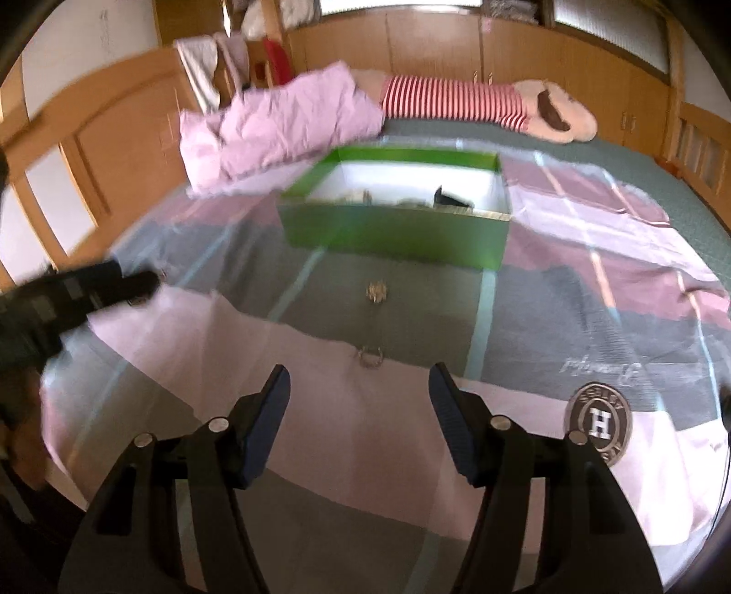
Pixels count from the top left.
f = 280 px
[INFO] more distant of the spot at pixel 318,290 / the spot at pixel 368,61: the spot at pixel 368,61
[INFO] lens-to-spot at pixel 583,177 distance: 443 millimeters
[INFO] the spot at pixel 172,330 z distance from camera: 292 millimeters
